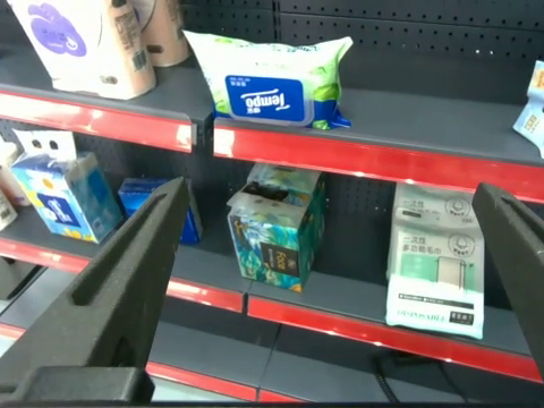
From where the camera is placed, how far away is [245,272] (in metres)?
0.757

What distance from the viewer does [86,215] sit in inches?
32.86

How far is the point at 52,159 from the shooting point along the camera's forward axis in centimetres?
81.4

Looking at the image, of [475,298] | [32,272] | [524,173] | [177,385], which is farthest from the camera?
[32,272]

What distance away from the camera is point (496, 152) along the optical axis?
0.399 m

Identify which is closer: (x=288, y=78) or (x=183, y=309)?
(x=288, y=78)

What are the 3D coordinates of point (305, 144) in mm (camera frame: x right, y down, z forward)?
(43, -73, 457)

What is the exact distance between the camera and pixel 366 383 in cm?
91.5

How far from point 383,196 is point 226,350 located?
0.593 meters

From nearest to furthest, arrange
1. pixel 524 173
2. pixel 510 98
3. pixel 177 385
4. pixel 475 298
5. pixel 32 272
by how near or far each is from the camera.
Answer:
pixel 524 173 → pixel 510 98 → pixel 475 298 → pixel 177 385 → pixel 32 272

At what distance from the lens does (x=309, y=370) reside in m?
0.953

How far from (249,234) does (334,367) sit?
51.2 cm

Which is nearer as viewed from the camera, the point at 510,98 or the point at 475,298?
the point at 510,98

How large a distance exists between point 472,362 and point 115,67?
743 mm

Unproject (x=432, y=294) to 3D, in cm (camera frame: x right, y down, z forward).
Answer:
(29.3, 16.4, 64.6)

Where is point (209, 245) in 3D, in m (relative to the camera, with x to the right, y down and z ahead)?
(-0.139, 0.094, 0.856)

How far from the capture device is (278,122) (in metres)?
0.463

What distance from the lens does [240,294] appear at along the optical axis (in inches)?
29.28

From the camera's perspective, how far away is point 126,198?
79.8cm

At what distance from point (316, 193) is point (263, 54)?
1.098 ft

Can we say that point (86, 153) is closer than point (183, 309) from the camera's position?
Yes

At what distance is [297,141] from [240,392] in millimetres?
753

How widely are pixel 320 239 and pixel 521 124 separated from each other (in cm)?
45.4
